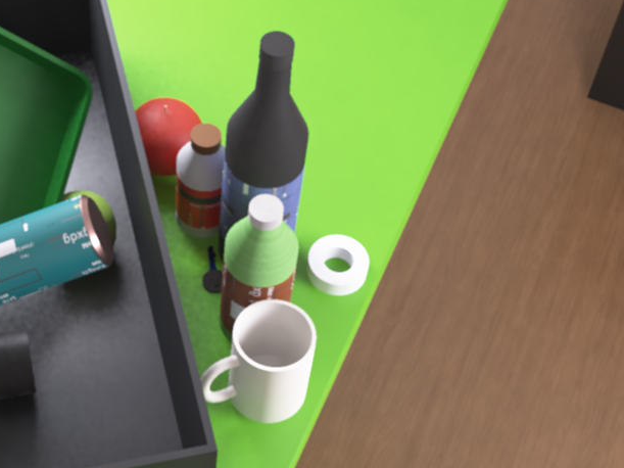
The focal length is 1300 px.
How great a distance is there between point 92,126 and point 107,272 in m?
0.192

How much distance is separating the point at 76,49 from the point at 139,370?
0.417 meters

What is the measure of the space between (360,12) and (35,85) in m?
0.449

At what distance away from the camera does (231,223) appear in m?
1.259

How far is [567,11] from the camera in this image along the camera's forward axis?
9.360 feet

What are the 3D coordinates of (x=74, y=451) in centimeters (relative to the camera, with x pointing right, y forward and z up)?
(-21.7, 118.4, -19.8)

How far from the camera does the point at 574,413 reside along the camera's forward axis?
2.268 meters

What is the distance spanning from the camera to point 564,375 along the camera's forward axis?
2.310 m

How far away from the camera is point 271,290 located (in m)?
1.186

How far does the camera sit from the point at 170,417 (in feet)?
3.983

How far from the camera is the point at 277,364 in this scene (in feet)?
4.125

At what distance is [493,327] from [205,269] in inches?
44.56

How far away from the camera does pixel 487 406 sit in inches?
88.93

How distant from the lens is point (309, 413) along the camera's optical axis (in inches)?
48.60

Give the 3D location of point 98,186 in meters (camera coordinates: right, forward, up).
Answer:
(-0.224, 1.362, 0.050)

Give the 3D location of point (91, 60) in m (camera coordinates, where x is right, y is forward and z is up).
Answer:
(-0.248, 1.463, 0.195)
